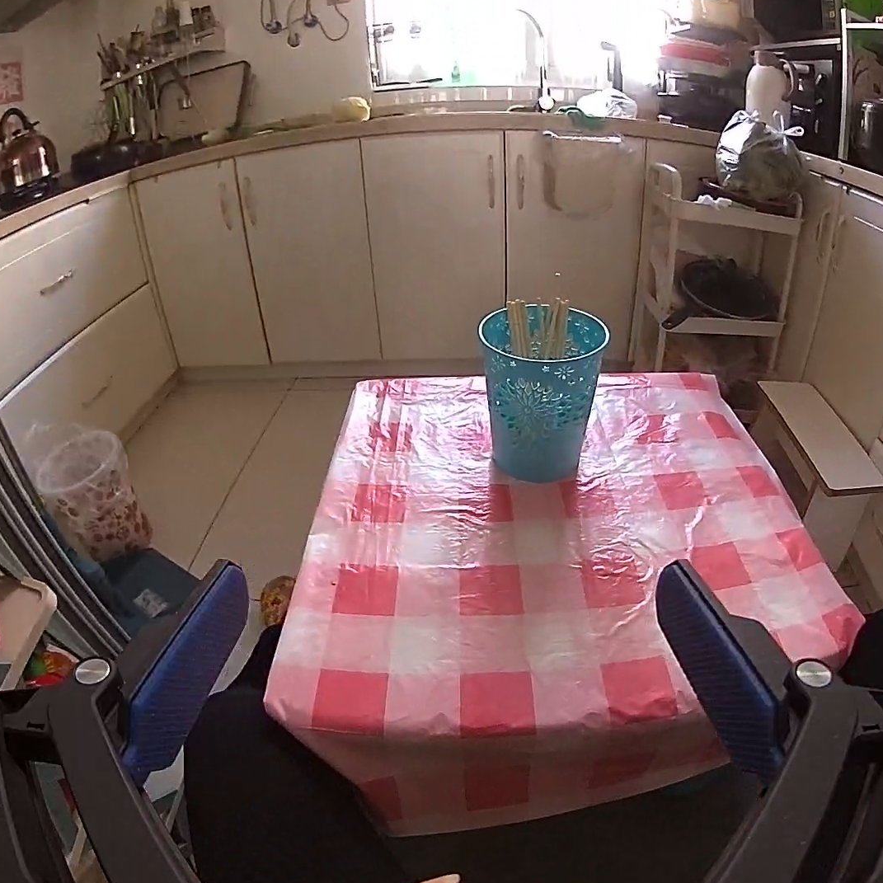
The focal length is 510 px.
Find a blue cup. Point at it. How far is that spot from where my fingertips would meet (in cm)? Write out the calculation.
Where the fingertips would meet: at (448, 553), depth ≈ 13.1 cm
Blue cup: at (544, 397), depth ≈ 47.3 cm
Forward = object depth − fingertip depth = 47.3 − 13.1 = 34.2 cm
Right of the fingertips ≈ 9.0 cm
Down from the fingertips ≈ -5.7 cm
Straight-line distance = √(forward² + right² + down²) = √(34.2² + 9.0² + (-5.7)²) = 35.8 cm
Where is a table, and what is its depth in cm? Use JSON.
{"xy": [536, 630], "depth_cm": 39.2}
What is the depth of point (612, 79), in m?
1.37
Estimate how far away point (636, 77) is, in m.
1.44
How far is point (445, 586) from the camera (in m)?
0.43
